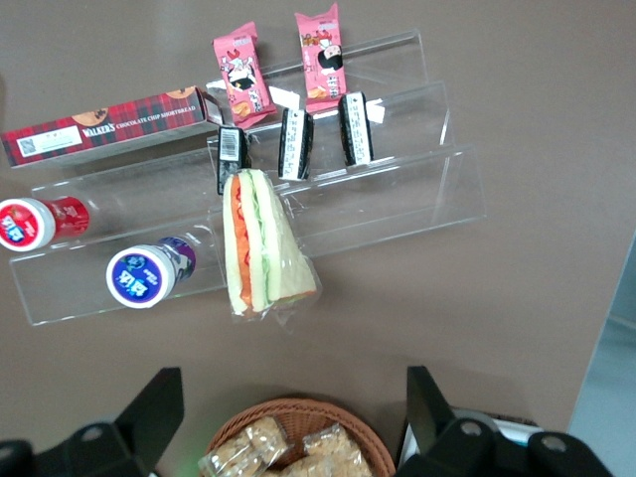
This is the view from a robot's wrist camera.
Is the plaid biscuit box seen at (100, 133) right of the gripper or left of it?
Left.
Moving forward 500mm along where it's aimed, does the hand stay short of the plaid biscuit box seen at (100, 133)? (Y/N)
N.
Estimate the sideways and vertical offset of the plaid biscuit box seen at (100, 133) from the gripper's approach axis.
Left: 244mm; up: 137mm.
